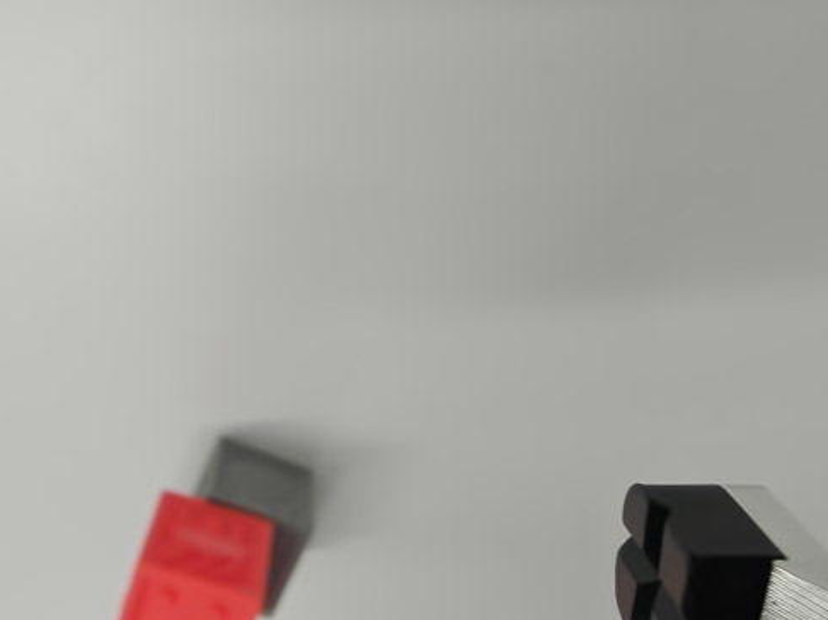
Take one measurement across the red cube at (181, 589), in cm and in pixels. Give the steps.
Real size ~ 5.3 cm
Edge pixels: (134, 575), (258, 613)
Size in pixels = sqrt((258 - 134)**2 + (613 - 575)**2) = 130 px
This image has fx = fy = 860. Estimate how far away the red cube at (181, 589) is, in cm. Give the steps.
Depth = focal length * real size / size in pixels = 860 * 5.3 / 130 = 35.1 cm
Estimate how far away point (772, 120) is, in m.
0.39
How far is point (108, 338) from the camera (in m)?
0.43
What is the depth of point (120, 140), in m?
0.40
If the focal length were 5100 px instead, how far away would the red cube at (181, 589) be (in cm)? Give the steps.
Depth = focal length * real size / size in pixels = 5100 * 5.3 / 130 = 207.9 cm
